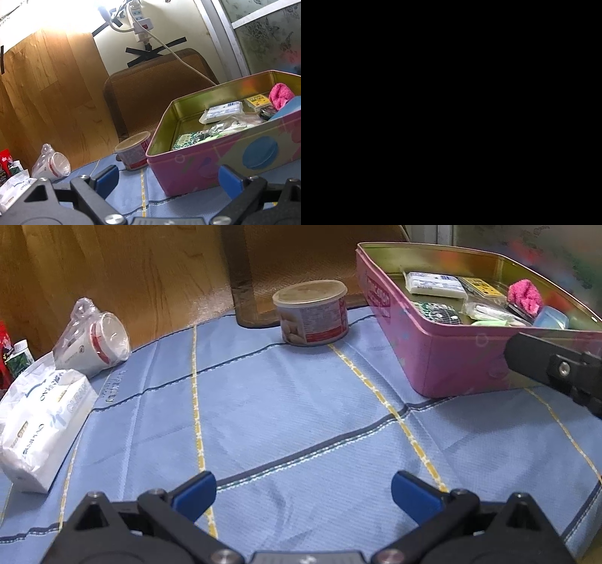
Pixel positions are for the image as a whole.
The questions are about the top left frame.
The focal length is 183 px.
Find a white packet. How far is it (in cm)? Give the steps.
Position in the image: (223, 111)
Endpoints: (199, 118), (242, 107)
Size in the image = √((242 - 199)² + (118 - 107)²) = 44 px
Actual size ≈ 11.1 cm
Depth = focal length × actual size / size in the image = 183 × 11.1 / 44 = 46.2 cm
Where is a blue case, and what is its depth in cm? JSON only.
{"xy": [294, 106], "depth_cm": 26.2}
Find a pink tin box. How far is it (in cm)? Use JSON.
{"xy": [245, 153], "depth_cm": 20.4}
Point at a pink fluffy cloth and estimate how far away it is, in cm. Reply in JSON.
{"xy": [281, 94], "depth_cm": 30.8}
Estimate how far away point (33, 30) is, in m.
0.49
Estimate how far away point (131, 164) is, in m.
0.37
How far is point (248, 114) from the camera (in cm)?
34.2
